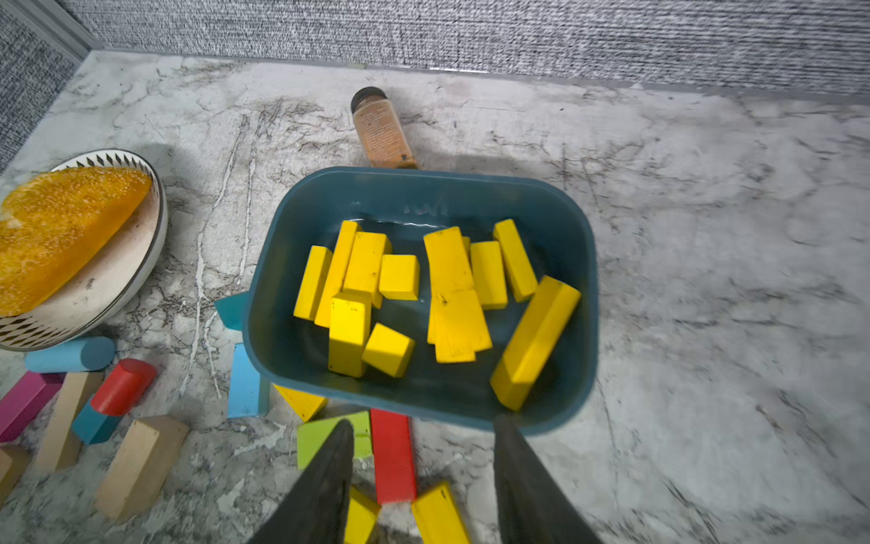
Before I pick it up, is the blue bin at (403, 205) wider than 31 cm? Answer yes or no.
no

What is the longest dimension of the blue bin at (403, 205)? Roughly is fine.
approx. 25 cm

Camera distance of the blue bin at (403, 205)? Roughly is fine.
approx. 28 cm

